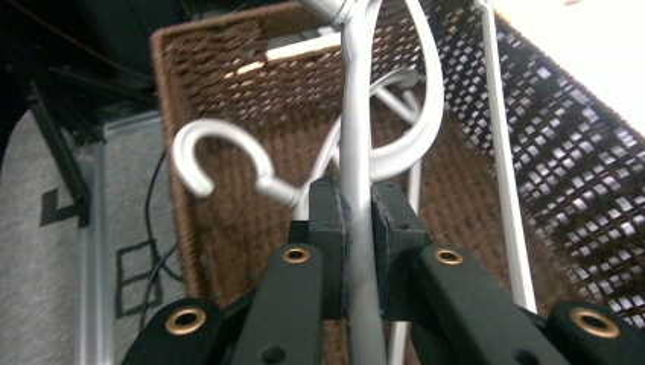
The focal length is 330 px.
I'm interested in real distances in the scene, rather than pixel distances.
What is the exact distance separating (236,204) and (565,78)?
0.890ft

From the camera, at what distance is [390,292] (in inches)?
3.14

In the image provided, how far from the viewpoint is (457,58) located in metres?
0.32

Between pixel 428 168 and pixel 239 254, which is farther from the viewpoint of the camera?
pixel 428 168

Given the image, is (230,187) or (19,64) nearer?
(230,187)

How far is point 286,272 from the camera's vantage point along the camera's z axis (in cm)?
6.6

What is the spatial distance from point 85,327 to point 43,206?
45.5 centimetres

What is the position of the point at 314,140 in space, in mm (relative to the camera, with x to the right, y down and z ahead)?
(-9, -43, 340)

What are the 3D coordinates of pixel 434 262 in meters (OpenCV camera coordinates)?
(0.023, 0.017, 0.069)

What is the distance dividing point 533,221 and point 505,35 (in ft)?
0.52

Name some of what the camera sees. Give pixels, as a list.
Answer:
- white hanger (358, 152)

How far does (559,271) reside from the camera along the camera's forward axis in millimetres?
267

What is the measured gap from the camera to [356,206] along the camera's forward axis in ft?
0.31

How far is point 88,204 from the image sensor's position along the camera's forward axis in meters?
1.05

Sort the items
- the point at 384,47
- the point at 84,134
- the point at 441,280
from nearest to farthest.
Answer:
the point at 441,280 < the point at 384,47 < the point at 84,134

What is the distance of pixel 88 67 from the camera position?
3.623ft

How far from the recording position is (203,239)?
0.645 feet

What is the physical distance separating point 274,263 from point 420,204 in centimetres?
25.5
